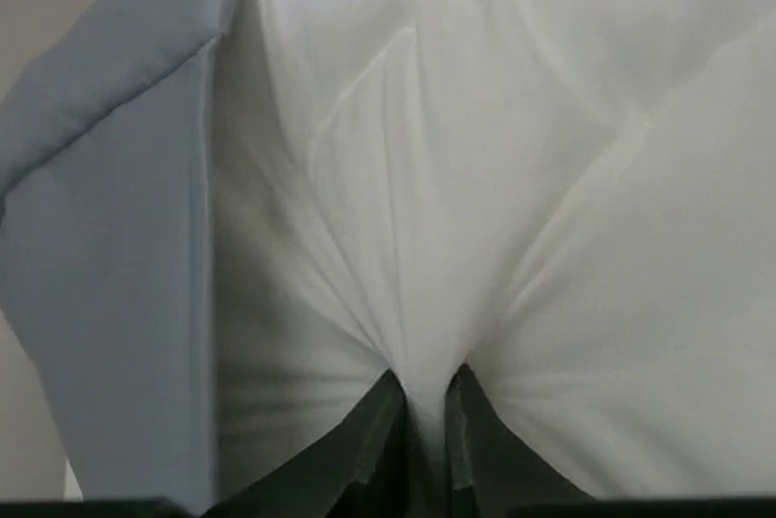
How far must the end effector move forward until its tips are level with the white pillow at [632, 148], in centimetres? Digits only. 3.8
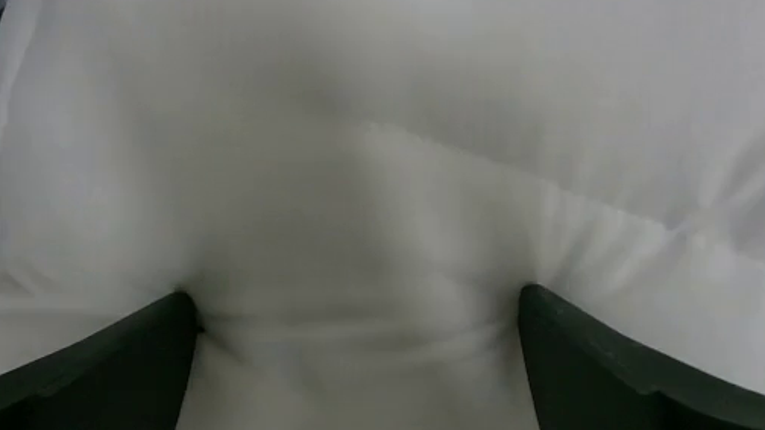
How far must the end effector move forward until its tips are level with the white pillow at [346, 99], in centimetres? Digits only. 3.0
